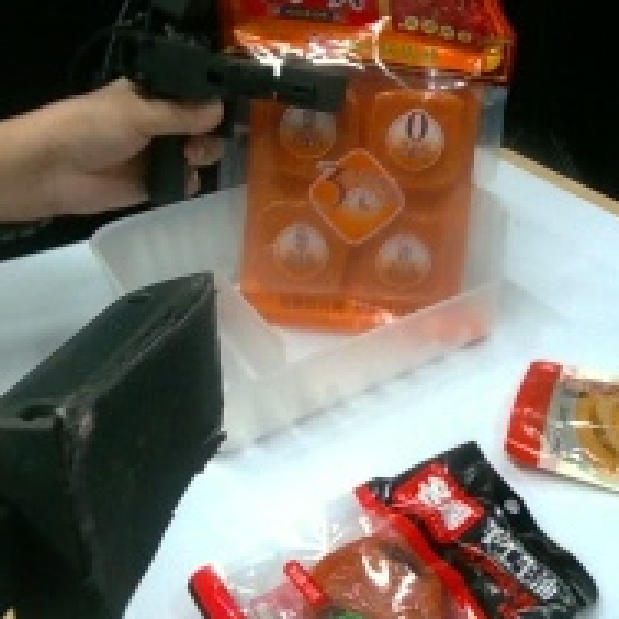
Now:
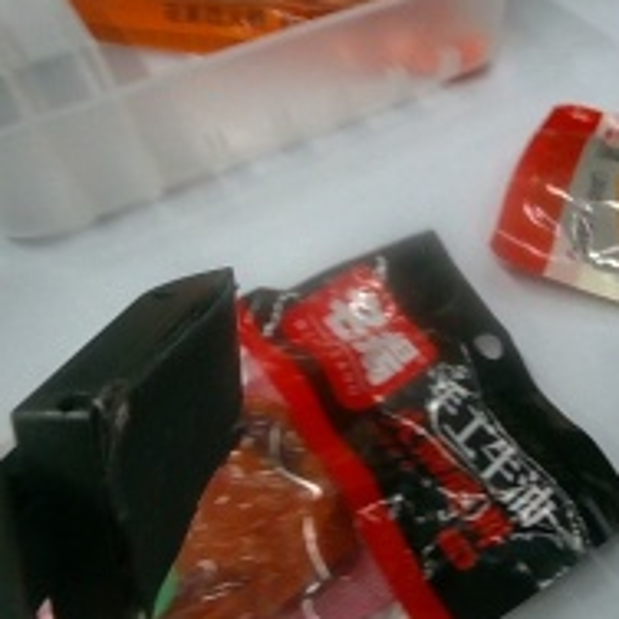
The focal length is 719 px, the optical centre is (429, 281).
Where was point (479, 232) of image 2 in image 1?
[496, 442]
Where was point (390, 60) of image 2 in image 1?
[431, 337]
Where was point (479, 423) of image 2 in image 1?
[512, 548]
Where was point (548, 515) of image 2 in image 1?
[556, 593]
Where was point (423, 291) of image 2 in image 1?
[471, 476]
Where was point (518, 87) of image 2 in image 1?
[506, 348]
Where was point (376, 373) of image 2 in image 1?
[450, 524]
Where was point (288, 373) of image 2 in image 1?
[404, 524]
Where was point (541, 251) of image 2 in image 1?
[536, 452]
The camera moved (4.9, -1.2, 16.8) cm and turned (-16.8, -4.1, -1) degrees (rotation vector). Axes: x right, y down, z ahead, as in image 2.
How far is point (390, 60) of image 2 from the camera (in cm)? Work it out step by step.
In image 1: (431, 337)
Lens distortion: small
With the camera's turn undone = (431, 337) rotated by (16.8, 4.1, 1) degrees = (484, 124)
Disparity in x = 484 − 390 = 94 px
Pixels from centre = 484 − 429 = 55 px
Depth = (focal length × move right − pixels from centre × move ahead) / disparity = (719 × 4.9 − 55 × 16.8) / 94 = (3523.1 − 924) / 94 = 2599.1 / 94 = 27.6 cm
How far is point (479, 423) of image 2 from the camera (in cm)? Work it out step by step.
In image 1: (512, 548)
Lens distortion: small
With the camera's turn undone = (512, 548) rotated by (16.8, 4.1, 1) degrees = (556, 329)
Disparity in y = 329 − 423 = -94 px
Pixels from centre = 329 − 281 = 48 px
Depth = (focal length × move down − pixels from centre × move ahead) / disparity = (719 × (-1.2) − 48 × 16.8) / (-94) = (-862.8 − 806.4) / (-94) = -1669.2 / (-94) = 17.8 cm
